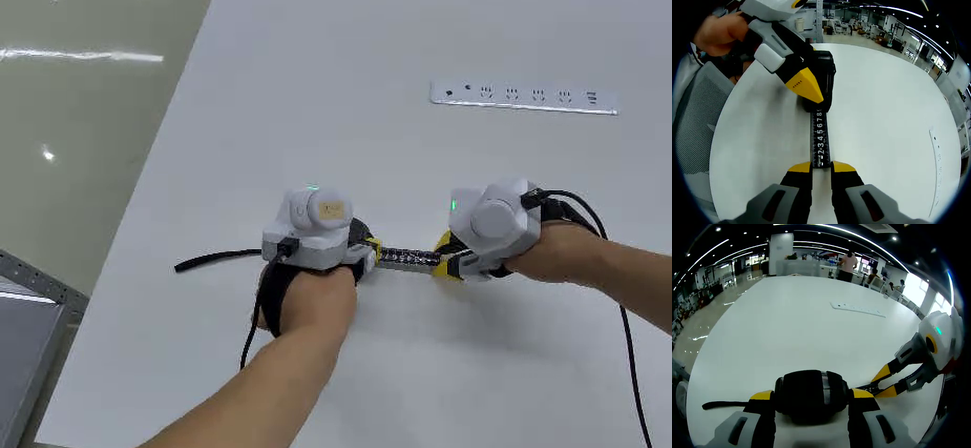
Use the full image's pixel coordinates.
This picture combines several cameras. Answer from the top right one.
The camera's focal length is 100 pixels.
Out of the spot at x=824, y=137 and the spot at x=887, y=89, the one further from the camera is the spot at x=887, y=89.
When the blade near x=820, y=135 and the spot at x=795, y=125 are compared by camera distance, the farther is the spot at x=795, y=125.
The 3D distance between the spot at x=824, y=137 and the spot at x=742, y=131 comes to 158 mm.
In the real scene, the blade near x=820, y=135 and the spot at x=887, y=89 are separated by 206 mm, point to point.
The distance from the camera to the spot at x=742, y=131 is 142 mm.
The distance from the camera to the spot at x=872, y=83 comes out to 216 mm.
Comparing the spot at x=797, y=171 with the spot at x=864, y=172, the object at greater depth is the spot at x=864, y=172.
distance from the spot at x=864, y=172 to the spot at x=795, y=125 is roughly 128 mm
